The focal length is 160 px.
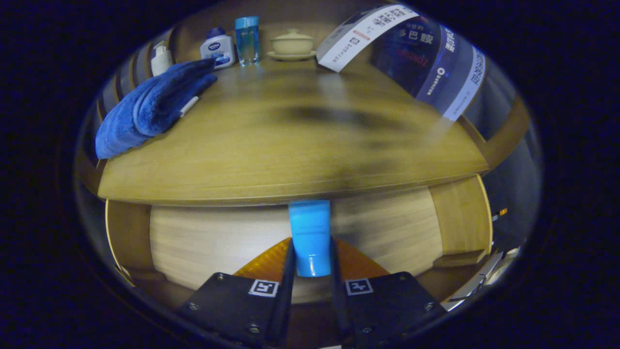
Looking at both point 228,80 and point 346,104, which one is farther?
point 228,80

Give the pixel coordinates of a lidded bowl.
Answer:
[292,44]

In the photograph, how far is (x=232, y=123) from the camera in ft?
0.327

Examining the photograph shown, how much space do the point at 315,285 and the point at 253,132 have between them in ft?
0.624

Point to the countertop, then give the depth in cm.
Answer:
[290,145], 9.2 cm

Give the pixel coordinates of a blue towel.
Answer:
(150, 106)

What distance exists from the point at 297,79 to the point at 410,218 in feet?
0.820

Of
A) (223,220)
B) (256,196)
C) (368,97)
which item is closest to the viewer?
(256,196)

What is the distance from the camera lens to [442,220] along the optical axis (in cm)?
18.1

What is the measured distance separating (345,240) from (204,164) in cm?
16.5

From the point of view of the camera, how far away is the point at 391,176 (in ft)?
0.286

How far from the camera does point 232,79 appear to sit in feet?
0.472

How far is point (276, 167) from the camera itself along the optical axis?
8.4 centimetres

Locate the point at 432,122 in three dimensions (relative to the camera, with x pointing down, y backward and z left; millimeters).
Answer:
(-74, -126, -131)

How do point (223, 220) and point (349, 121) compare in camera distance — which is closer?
point (349, 121)

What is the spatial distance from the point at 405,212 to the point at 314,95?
0.201 m

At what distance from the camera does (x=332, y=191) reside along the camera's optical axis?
8.1 cm

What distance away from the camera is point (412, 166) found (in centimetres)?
9.2

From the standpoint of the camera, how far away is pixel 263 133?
9.6 centimetres

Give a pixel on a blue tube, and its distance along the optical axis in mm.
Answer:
(310,237), 130 mm

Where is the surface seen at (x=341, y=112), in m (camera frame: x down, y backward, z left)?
(-0.062, -0.113, -0.022)
